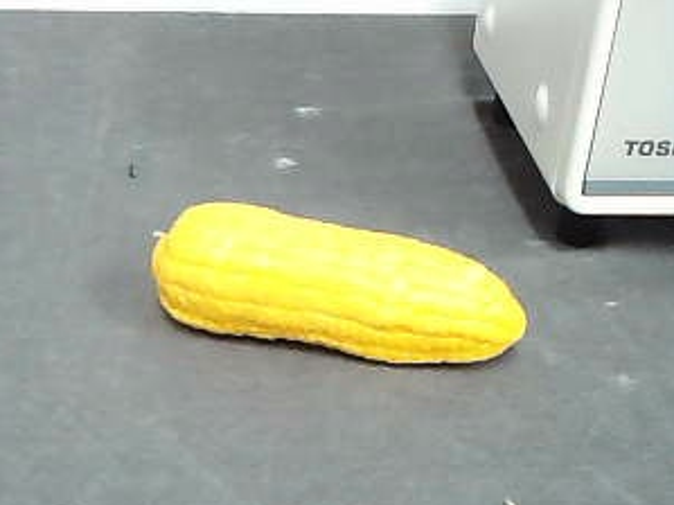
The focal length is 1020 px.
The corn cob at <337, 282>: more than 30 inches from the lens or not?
No
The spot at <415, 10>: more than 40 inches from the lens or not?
No
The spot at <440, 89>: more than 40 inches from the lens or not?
No
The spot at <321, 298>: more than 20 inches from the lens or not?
No
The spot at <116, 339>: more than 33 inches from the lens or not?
No
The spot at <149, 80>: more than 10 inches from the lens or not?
Yes
